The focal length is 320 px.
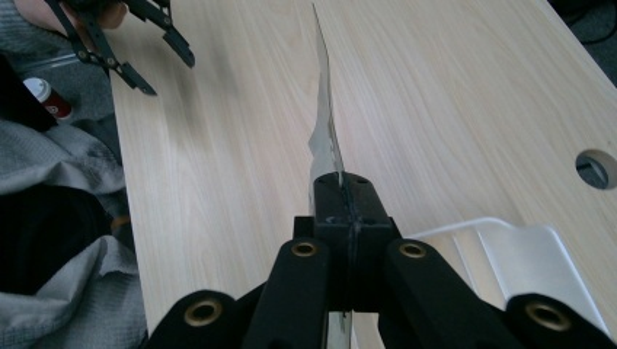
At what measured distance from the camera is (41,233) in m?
0.384

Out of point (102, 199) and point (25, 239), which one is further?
point (102, 199)

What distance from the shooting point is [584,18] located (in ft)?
4.219

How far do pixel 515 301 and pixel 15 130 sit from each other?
59.9 centimetres

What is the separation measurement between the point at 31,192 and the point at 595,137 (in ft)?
2.246

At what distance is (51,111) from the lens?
1017 millimetres

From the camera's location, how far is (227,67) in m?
0.414

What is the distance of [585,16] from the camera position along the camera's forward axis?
128.8 cm

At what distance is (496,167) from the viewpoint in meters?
0.359

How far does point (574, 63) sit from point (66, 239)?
0.688 meters

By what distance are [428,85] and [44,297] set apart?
518mm

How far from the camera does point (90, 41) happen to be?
0.969 feet

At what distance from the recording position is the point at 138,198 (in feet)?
1.177

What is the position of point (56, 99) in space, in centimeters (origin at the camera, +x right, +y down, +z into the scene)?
(-81.9, -24.3, 101.9)

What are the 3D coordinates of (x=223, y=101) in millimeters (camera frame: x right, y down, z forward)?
(-106, -92, 397)

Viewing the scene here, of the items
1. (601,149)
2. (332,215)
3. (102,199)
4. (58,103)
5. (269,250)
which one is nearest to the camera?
(332,215)

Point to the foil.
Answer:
[325, 131]

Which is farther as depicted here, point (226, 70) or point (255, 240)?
point (226, 70)
